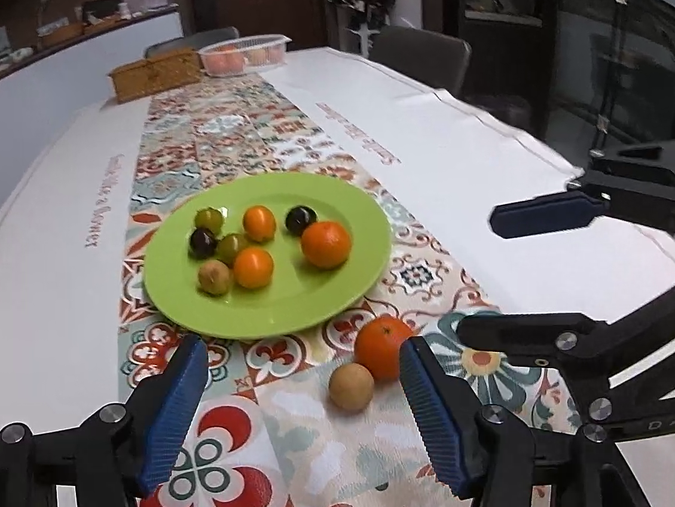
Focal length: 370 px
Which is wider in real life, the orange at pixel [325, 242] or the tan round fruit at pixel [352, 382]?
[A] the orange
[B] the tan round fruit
[A] the orange

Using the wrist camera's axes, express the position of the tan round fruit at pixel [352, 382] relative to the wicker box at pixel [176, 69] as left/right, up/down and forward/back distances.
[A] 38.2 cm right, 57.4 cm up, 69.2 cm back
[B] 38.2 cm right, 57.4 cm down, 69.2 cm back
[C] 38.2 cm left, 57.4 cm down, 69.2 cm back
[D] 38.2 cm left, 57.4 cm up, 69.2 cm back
[B] 38.2 cm right, 57.4 cm down, 69.2 cm back

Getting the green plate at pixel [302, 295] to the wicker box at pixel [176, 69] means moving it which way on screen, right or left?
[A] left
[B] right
[A] left

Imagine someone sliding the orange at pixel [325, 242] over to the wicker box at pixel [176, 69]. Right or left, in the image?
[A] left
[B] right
[A] left

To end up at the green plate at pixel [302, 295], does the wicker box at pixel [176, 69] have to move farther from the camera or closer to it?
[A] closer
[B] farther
[A] closer

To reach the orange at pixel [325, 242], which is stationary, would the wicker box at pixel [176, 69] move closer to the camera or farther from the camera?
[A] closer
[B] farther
[A] closer

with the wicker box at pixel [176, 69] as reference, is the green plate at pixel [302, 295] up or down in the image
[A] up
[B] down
[B] down

